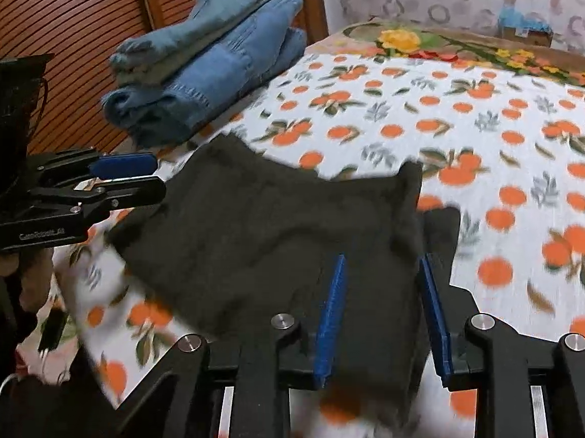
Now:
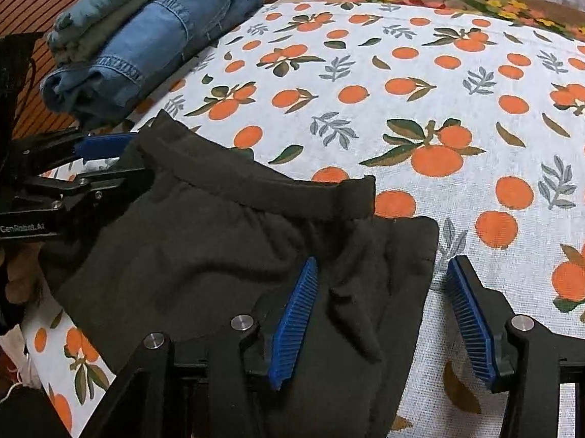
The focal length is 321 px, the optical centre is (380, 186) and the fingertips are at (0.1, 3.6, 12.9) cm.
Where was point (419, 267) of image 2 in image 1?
[447, 238]
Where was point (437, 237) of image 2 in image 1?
[459, 224]
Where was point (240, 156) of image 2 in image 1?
[305, 173]
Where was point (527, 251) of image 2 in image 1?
[523, 233]
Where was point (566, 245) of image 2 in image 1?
[552, 230]
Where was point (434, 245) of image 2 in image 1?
[456, 225]
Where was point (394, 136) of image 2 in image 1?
[425, 160]
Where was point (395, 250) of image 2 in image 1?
[431, 231]
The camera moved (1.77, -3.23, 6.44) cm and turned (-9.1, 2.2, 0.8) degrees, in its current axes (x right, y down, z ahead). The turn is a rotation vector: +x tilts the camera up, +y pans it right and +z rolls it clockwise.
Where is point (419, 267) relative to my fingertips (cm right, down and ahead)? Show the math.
Match in image 1: (447, 238)
Lens distortion: small
With the camera's turn undone = (447, 238) rotated by (9.1, -2.2, -0.8) degrees = (434, 186)
Parallax in y = 186 - 267 = -81 px
Pixels from centre = 186 - 186 = 0 px
Depth = (focal length × move down - pixels from centre × move ahead) / parallax = (321 × (-3.23) - 0 × 6.44) / (-81) = (-1036.83 - 0) / (-81) = -1036.83 / (-81) = 12.8 cm
Right of the camera = (x - centre x) × depth / focal length = (419 - 380) × 12.8 / 321 = 1.6 cm
Down from the camera = (y - centre y) × depth / focal length = (267 - 186) × 12.8 / 321 = 3.2 cm
From the fingertips = (right, down, depth) - fingertips = (1.6, 3.2, 12.8) - (0.1, 3.6, 12.9) = (1.5, -0.4, -0.1) cm
Between the fingers? yes
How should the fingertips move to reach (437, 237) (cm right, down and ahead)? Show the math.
Match in image 1: (459, 224)
Lens distortion: small
With the camera's turn undone = (459, 224) rotated by (9.1, -2.2, -0.8) degrees = (446, 172)
Parallax in y = 172 - 237 = -65 px
Pixels from centre = 172 - 186 = -14 px
Depth = (focal length × move down - pixels from centre × move ahead) / parallax = (321 × (-3.23) - (-14) × 6.44) / (-65) = (-1036.83 - (-90.16)) / (-65) = -946.67 / (-65) = 14.6 cm
Right of the camera = (x - centre x) × depth / focal length = (437 - 380) × 14.6 / 321 = 2.6 cm
Down from the camera = (y - centre y) × depth / focal length = (237 - 186) × 14.6 / 321 = 2.3 cm
From the fingertips = (right, down, depth) - fingertips = (2.6, 2.3, 14.6) - (0.1, 3.6, 12.9) = (2.5, -1.3, 1.7) cm
Between the fingers? no
